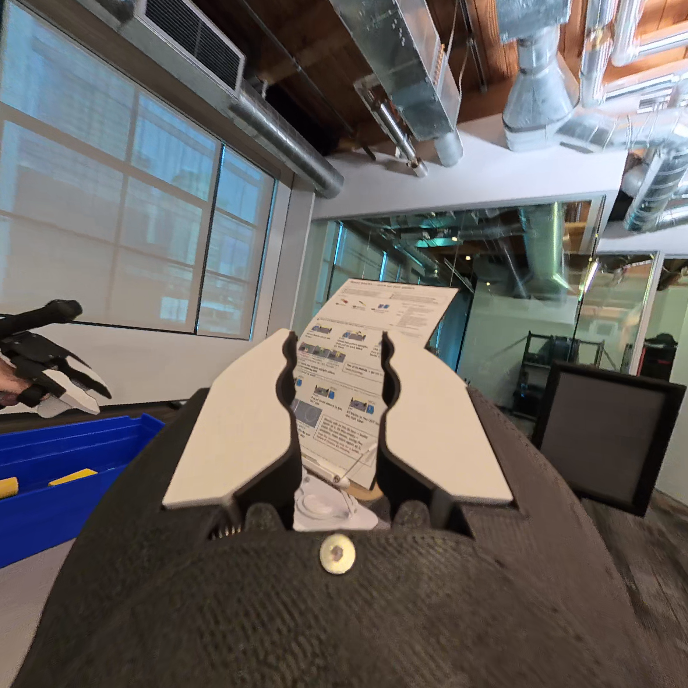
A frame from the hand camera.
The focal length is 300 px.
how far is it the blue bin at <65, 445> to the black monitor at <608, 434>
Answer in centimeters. 116 centimeters.
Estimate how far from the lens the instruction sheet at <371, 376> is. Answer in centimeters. 55 centimeters.
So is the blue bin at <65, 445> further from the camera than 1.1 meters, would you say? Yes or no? No.
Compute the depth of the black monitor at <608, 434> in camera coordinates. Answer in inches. 27 inches.
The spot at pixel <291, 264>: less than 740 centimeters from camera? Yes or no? Yes.
